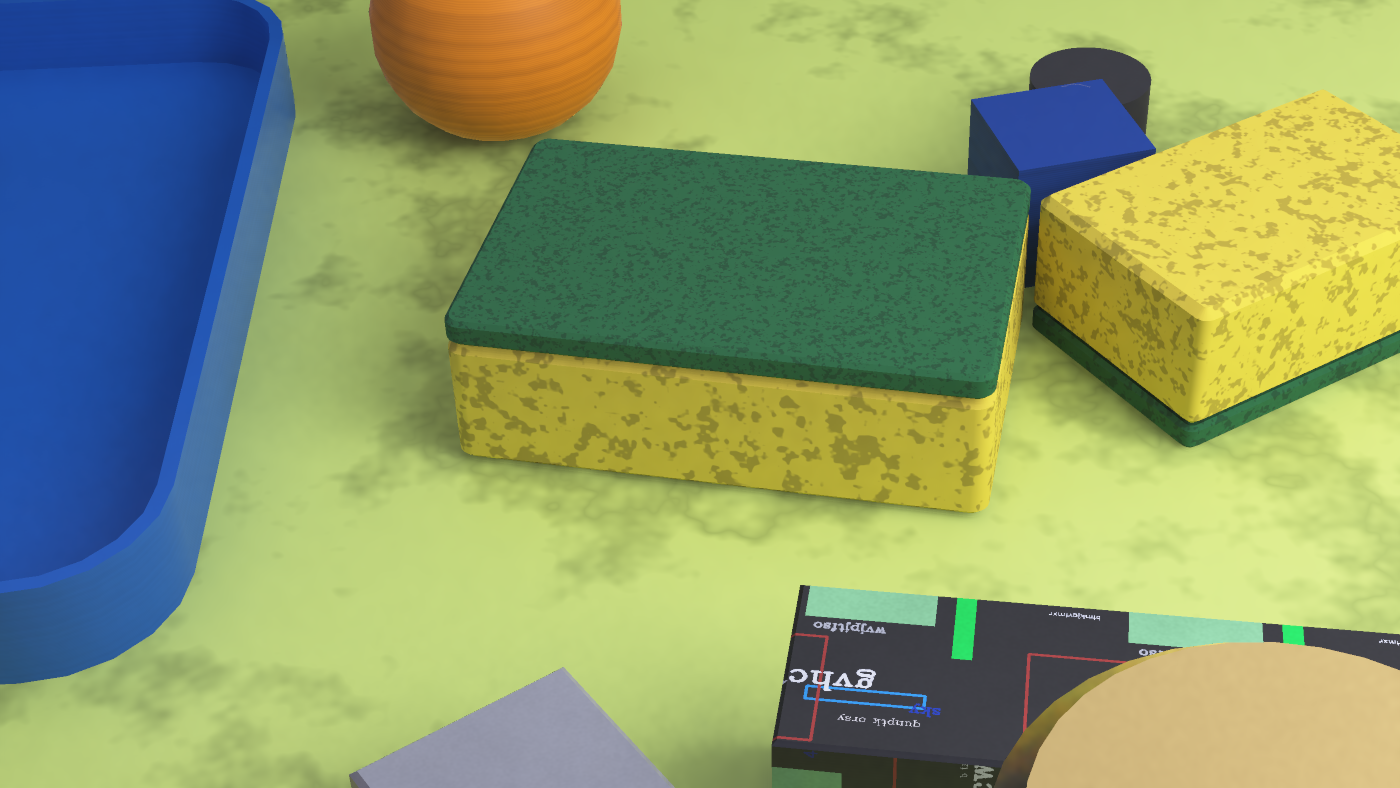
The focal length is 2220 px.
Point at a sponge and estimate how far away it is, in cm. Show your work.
Location: (1230, 267)
Opposite edges: (1182, 144), (1284, 405)
Apparent size = √((1284 − 1182)² + (405 − 144)²) = 280 px
Real size ≈ 6.4 cm
Distance from the camera = focal length × real size ÷ apparent size = 2220 × 6.4 ÷ 280 = 50.7 cm
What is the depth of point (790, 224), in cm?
48.3
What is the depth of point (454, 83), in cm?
55.2
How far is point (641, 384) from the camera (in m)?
0.458
